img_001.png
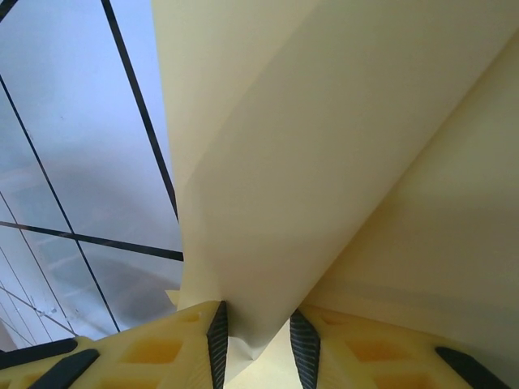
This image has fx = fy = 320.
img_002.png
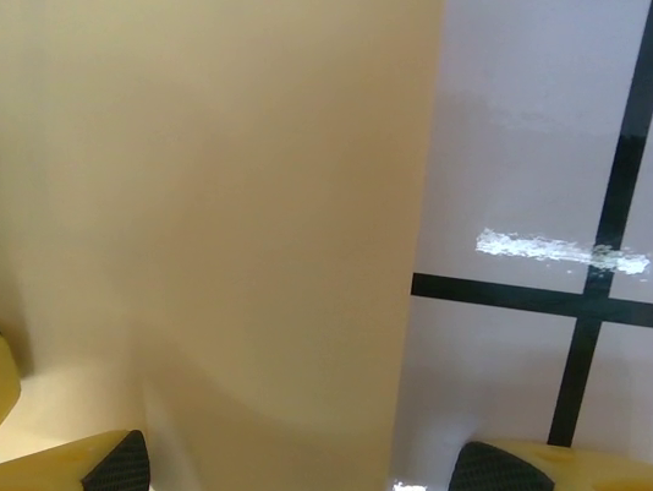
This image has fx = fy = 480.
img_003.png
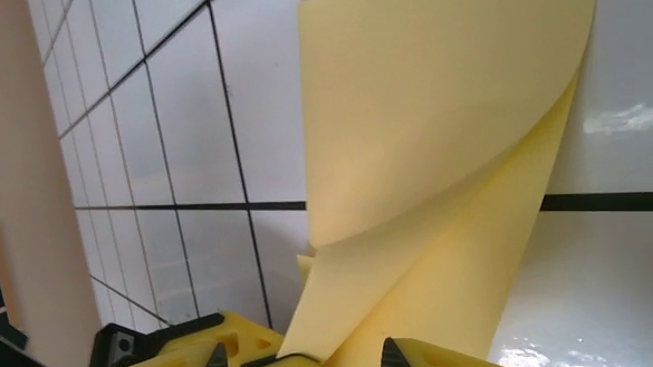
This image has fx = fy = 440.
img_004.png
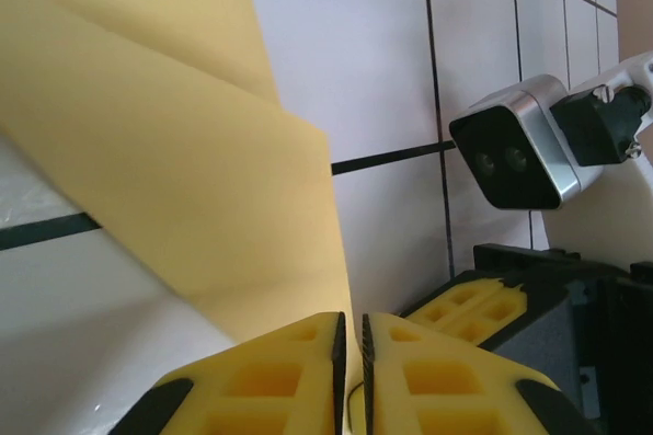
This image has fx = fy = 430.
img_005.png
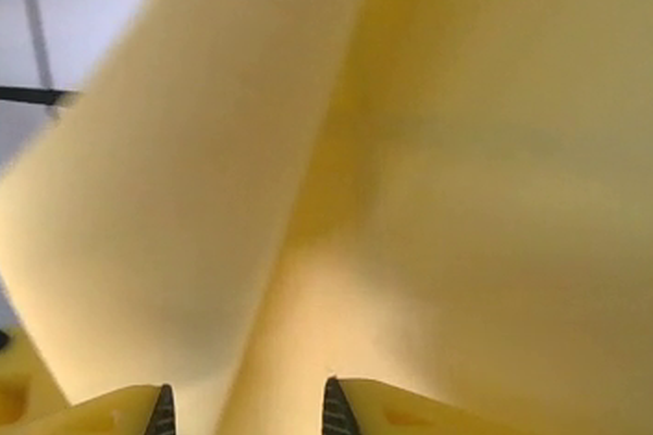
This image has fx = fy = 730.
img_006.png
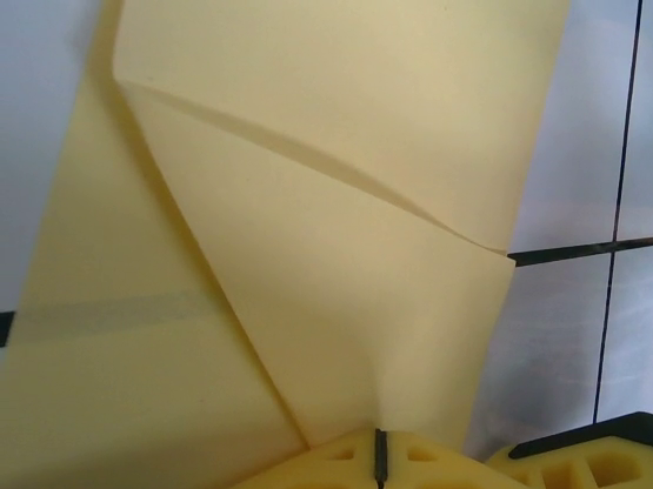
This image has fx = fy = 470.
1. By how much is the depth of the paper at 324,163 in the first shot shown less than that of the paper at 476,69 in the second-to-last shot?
2.2 cm
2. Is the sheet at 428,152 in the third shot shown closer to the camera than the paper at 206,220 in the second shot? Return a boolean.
false
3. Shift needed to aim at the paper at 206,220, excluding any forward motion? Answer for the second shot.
left by 1.8 cm; up by 4.5 cm
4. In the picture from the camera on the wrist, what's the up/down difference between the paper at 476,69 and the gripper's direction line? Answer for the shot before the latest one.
up by 4.3 cm
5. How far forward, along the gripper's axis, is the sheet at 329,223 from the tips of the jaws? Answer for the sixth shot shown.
0.8 cm
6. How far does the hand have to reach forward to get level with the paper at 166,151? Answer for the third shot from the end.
2.3 cm
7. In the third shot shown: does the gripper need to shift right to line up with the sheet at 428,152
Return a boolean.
true
